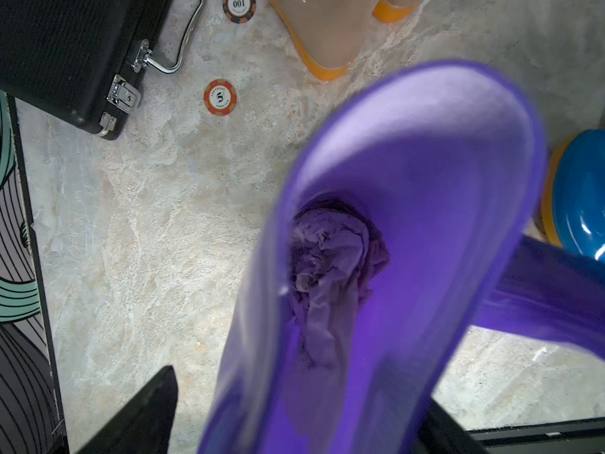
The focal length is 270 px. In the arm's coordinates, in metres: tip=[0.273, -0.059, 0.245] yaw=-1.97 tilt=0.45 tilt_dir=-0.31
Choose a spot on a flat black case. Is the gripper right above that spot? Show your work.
Flat black case: at (41, 44)
Spot straight below the gripper: (289, 261)
Gap right in the picture: about -0.252 m
Gap up in the picture: about 0.222 m
Picture right, in the arm's axes = (cos(yaw), sin(yaw)) = (cos(-1.97), sin(-1.97)) = (-0.389, -0.921)
Picture up, in the arm's axes = (-sin(yaw), cos(yaw)) = (0.921, -0.389)
Move = gap right * picture right + gap up * picture up = -0.252 * (-0.389, -0.921) + 0.222 * (0.921, -0.389) = (0.302, 0.146) m
Target = tip + move = (0.273, -0.059) + (0.302, 0.146) = (0.575, 0.087) m
Distance to move = sqrt(0.302^2 + 0.146^2) = 0.335 m
Lined up (within 0.02 m)? 0.335 >= 0.02, so no
